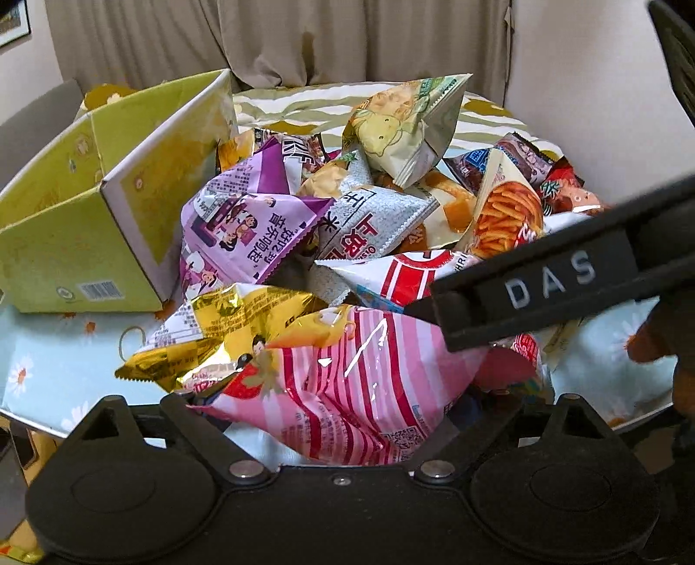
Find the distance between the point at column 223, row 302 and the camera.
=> 153 mm
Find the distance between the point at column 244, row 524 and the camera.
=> 45 mm
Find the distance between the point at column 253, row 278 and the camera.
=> 200 mm
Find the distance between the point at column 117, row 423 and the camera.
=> 70 mm
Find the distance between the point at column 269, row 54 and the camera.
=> 1032 mm
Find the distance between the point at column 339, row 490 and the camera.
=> 56 mm
